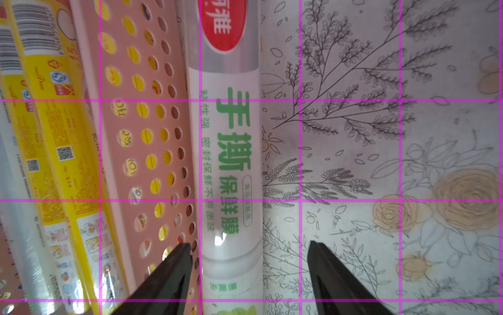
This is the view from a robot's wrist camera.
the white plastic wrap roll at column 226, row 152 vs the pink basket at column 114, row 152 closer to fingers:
The white plastic wrap roll
